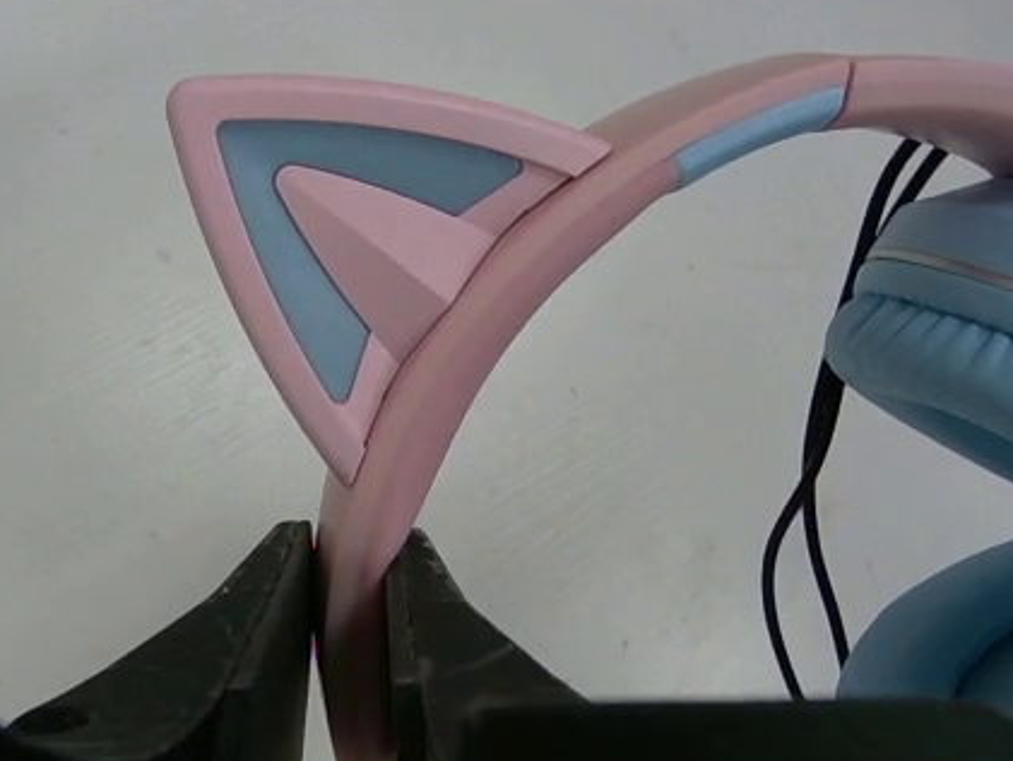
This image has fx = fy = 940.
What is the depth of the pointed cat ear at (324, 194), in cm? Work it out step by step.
True size ≈ 4.0 cm
Opposite edges: (184, 85), (453, 295)
Size in the image = √((453 - 184)² + (295 - 85)²) = 341 px
Distance = focal length × true size / size in the image = 940 × 4.0 / 341 = 11.0 cm
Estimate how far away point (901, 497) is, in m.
0.464
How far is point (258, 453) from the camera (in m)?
0.398
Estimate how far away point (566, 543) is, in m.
0.425
